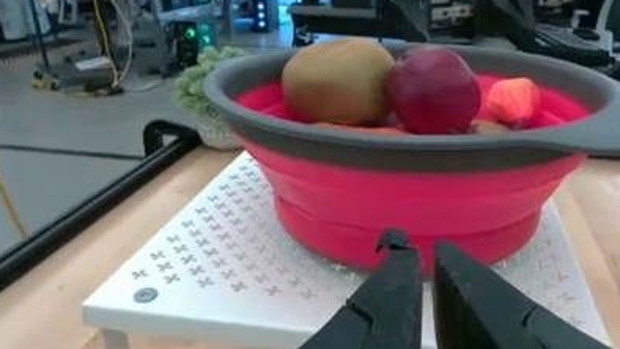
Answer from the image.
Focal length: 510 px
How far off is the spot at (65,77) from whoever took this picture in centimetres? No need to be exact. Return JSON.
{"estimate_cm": 482}
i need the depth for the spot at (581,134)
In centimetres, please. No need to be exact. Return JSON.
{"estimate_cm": 17}
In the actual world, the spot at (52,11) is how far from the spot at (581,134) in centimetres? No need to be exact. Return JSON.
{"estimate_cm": 585}
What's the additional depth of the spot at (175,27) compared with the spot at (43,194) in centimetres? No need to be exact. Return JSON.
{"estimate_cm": 265}
